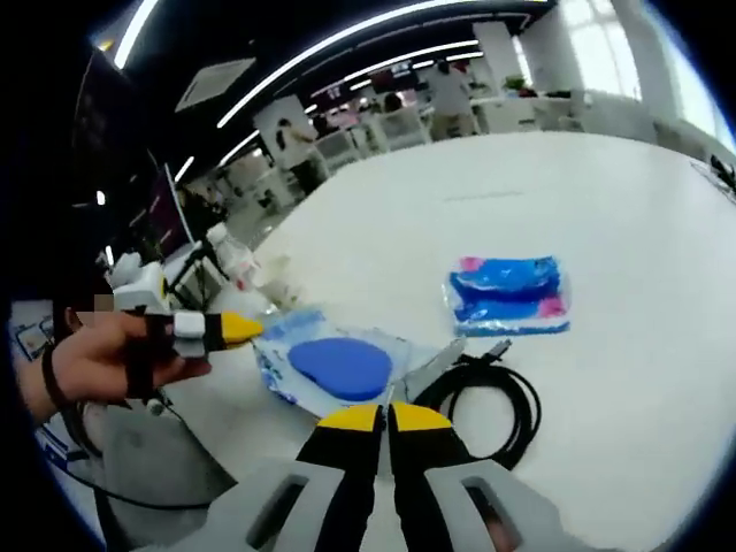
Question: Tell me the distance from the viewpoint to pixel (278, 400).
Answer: 26 cm

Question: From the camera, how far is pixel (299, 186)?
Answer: 340 cm

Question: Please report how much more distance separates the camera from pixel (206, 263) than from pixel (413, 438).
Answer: 149 cm

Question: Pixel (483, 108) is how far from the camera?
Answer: 212 cm

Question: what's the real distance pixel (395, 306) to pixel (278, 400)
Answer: 19 cm

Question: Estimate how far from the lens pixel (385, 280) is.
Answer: 35 cm

